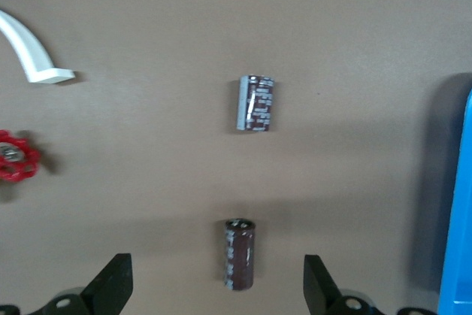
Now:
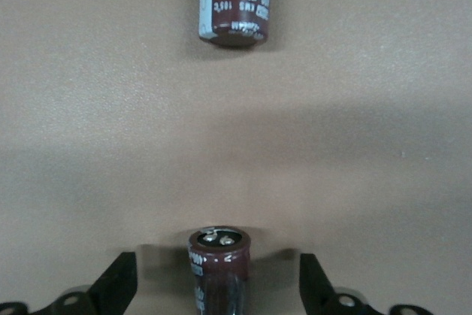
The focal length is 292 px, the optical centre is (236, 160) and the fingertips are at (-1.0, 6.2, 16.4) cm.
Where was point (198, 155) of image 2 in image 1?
[229, 182]
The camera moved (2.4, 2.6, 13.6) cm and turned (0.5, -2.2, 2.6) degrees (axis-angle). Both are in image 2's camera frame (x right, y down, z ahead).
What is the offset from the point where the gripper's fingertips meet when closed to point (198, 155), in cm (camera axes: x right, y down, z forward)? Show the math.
Match in image 1: (229, 182)
Lens distortion: small
Without the rotation = (229, 182) rotated by (-0.5, 2.2, -2.6) degrees = (241, 185)
Shift in x = 241 - 198 = 43 px
Pixels from centre = 241 - 236 = 5 px
Depth = (focal length * move right - pixels from centre * move ahead) / shift = (292 * 2.4 - 5 * 13.6) / 43 = (700.8 - 68) / 43 = 632.8 / 43 = 14.7 cm
Right of the camera = (x - centre x) * depth / focal length = (198 - 236) * 14.7 / 292 = -1.9 cm
Down from the camera = (y - centre y) * depth / focal length = (155 - 160) * 14.7 / 292 = -0.3 cm
From the fingertips = (right, down, depth) - fingertips = (-1.9, -0.3, 14.7) - (-1.0, 6.2, 16.4) = (-0.9, -6.5, -1.7) cm
If I closed now, would that point be between the fingertips? no
